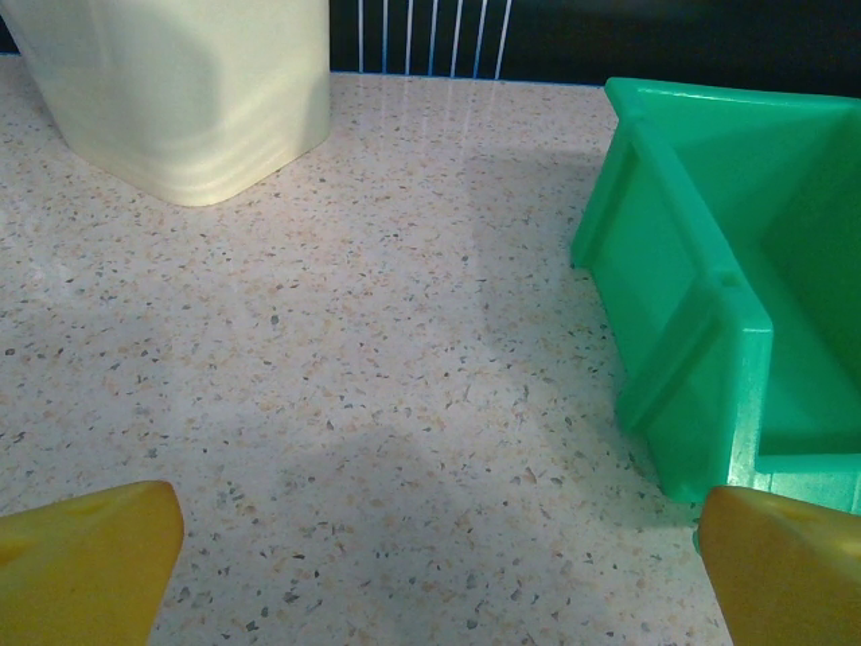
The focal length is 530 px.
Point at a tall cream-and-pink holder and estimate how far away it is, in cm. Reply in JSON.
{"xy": [189, 94], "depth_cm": 23.5}
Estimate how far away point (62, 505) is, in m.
0.080
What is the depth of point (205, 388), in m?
0.196
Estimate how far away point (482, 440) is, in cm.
19.2
